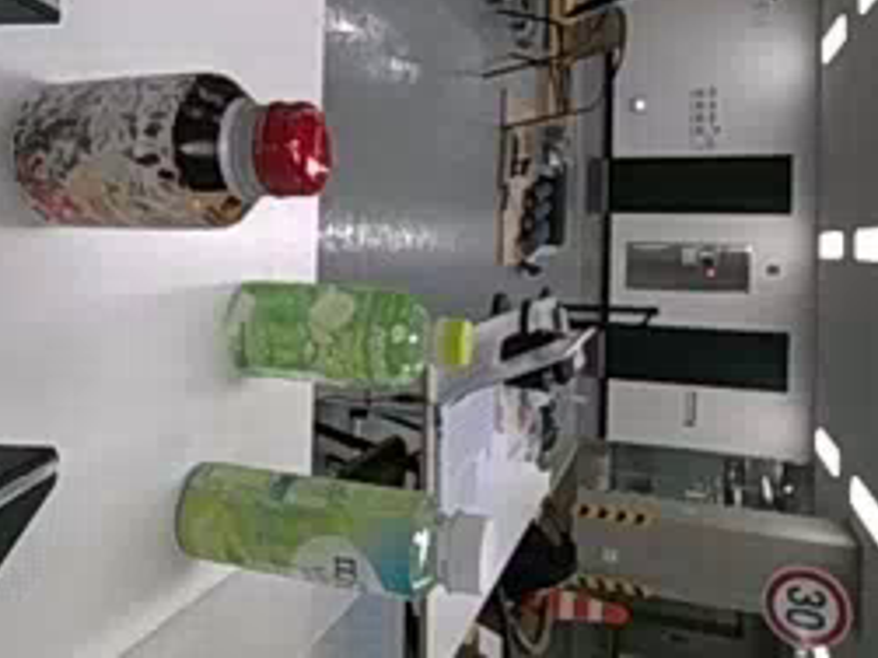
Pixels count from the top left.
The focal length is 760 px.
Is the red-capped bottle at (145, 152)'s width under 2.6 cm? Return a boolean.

false

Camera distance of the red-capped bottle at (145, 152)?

Maybe 0.287 m.

